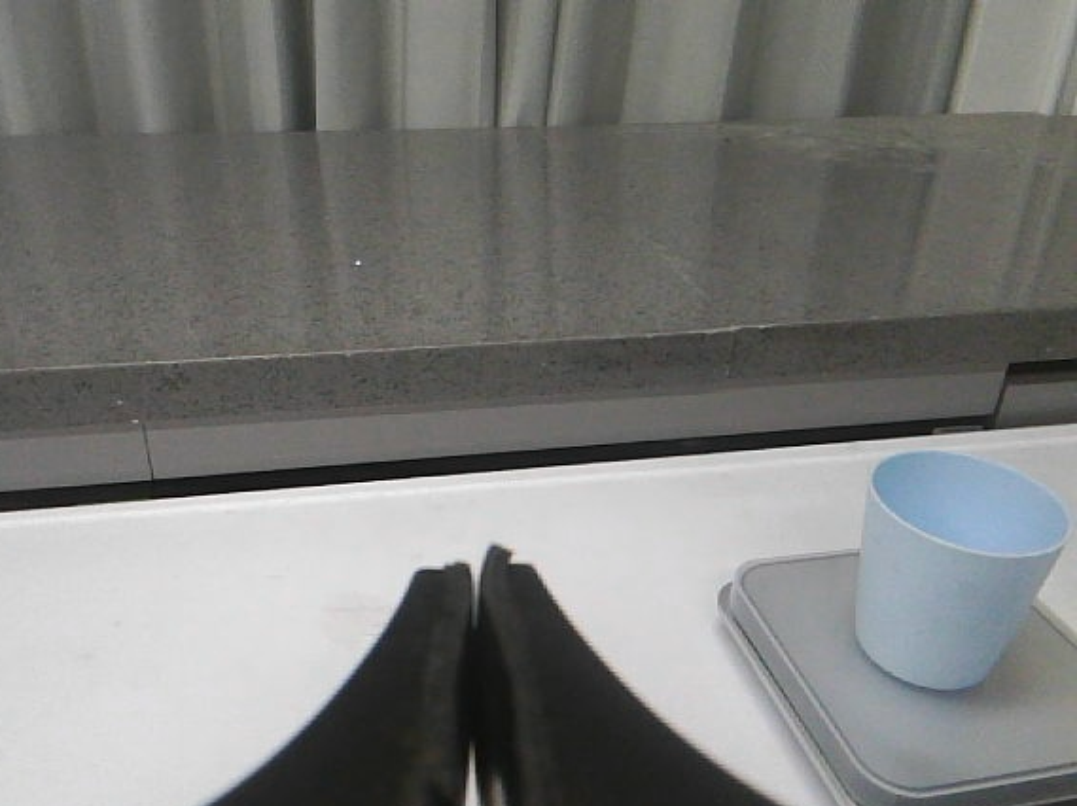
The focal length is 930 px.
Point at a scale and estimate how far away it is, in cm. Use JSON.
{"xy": [953, 784], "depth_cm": 35.8}
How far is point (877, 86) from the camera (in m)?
1.213
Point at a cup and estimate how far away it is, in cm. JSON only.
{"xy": [945, 600], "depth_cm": 36.5}
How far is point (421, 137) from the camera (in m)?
1.067
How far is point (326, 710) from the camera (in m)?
0.083
